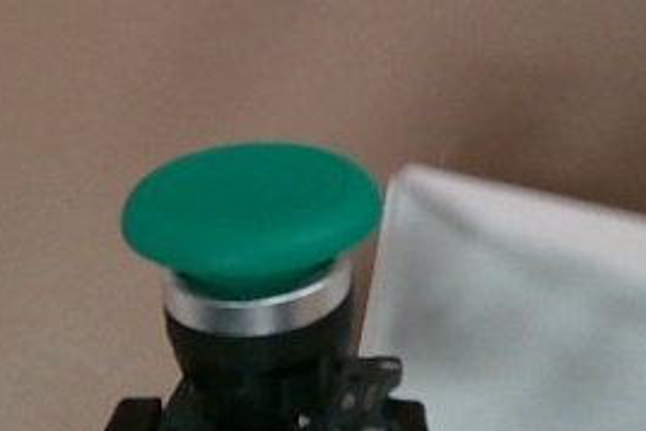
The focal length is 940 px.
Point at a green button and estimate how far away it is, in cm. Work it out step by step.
Location: (247, 217)
Edge pixels: (124, 220), (377, 220)
Apparent size = 377 - 124 = 253 px
Physical size ≈ 3.8 cm
Distance = focal length × physical size / apparent size = 940 × 3.8 / 253 = 14.1 cm
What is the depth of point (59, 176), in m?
0.366
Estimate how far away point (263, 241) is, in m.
0.133
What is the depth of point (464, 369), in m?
0.300
